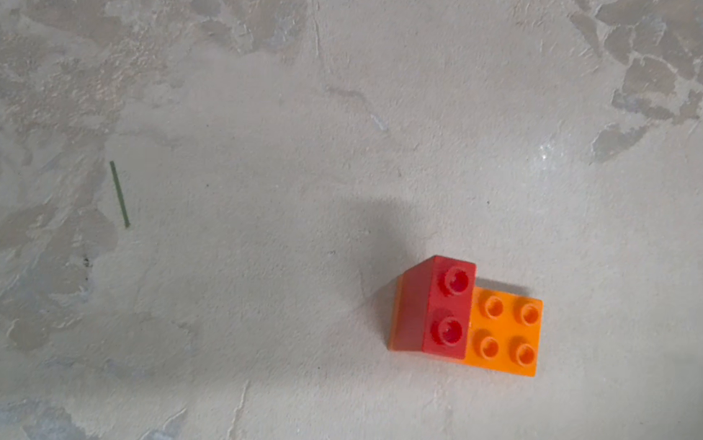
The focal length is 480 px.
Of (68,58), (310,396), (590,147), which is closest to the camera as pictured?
(310,396)

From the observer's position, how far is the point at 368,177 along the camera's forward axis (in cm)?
21.9

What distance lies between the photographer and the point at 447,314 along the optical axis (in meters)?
0.17

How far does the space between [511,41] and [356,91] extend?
8.1 centimetres

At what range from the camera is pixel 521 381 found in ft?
0.68

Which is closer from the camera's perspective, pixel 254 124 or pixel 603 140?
pixel 254 124

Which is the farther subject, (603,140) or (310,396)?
(603,140)

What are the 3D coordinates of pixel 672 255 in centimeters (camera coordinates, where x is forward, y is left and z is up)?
(23.2, -15.4, -1.7)

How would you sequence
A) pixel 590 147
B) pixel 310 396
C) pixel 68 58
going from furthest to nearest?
pixel 590 147, pixel 68 58, pixel 310 396

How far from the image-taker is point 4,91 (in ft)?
0.67

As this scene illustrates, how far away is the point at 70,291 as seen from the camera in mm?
189

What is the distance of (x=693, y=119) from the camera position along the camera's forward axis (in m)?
0.25

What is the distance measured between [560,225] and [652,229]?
0.05m

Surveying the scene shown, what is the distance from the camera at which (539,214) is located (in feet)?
0.74

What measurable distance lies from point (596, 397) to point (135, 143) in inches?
8.89

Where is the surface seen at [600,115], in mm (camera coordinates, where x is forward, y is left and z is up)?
(244, -121, 46)

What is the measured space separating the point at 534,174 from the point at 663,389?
110 millimetres

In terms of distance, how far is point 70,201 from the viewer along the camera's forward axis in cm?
19.8

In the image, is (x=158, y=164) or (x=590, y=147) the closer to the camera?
(x=158, y=164)

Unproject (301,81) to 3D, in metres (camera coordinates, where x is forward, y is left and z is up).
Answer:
(0.225, 0.022, 0.056)

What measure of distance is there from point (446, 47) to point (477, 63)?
0.02 metres

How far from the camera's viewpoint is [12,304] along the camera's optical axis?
0.18 meters

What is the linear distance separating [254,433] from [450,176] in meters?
0.14
